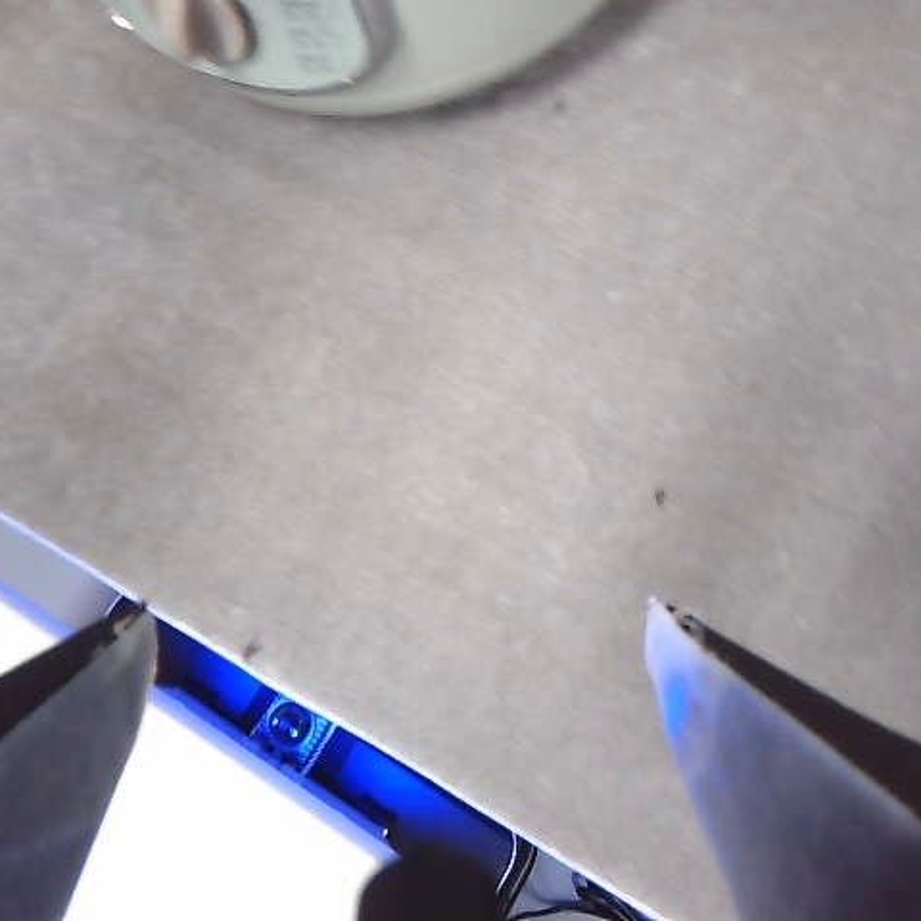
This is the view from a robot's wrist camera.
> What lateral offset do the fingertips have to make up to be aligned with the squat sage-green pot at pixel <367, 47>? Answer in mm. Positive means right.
-16
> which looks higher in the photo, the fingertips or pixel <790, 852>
The fingertips
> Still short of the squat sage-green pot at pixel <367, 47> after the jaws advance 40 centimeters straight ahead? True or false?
False
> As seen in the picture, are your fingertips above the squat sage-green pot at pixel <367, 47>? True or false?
False
